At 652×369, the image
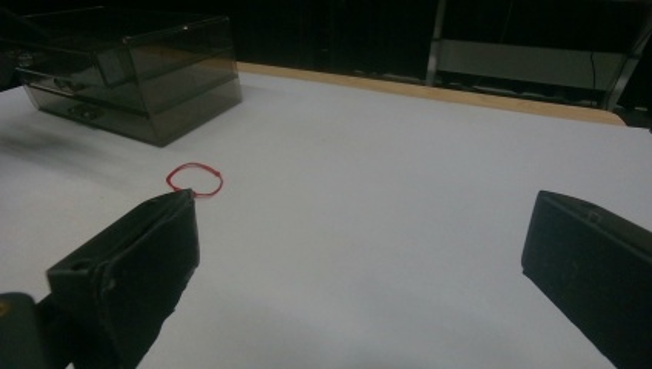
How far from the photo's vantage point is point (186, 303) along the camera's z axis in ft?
0.639

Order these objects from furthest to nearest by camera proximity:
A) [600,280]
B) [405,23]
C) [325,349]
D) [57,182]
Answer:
1. [405,23]
2. [57,182]
3. [325,349]
4. [600,280]

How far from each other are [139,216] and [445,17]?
173.5cm

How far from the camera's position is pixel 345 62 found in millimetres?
1889

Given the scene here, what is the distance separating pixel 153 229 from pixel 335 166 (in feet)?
0.795

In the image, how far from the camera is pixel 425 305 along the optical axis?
0.190 metres

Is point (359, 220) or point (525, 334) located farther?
point (359, 220)

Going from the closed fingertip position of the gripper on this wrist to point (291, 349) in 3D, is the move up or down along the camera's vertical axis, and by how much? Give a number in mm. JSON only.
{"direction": "down", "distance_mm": 79}

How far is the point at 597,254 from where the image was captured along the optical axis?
0.068 metres

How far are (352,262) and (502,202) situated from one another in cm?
13.2

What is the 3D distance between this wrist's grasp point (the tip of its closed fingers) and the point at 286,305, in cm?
10.7

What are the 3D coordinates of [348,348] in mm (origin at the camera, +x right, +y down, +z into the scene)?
(12, 84, 171)

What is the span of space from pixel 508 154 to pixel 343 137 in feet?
0.520

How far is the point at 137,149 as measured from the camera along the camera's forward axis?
0.340m

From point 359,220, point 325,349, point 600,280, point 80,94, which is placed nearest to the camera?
point 600,280

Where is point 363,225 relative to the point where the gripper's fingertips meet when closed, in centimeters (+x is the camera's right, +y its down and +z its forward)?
(1.9, 2.3, 13.0)

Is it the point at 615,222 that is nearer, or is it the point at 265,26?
the point at 615,222

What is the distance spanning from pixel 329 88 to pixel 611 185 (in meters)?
0.326

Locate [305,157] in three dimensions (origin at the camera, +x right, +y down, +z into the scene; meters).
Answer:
(-0.019, -0.025, 0.319)

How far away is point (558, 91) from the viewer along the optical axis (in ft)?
4.973

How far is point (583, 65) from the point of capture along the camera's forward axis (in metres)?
1.366

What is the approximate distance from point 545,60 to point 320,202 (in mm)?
1589

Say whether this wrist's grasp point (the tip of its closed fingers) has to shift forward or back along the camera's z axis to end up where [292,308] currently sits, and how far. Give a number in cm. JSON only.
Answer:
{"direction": "forward", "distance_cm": 7.8}

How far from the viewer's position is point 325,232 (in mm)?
238

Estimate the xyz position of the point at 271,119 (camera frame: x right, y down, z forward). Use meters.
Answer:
(-0.063, -0.076, 0.389)

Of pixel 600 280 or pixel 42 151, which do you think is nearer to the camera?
pixel 600 280

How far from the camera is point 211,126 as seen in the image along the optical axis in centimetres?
37.9
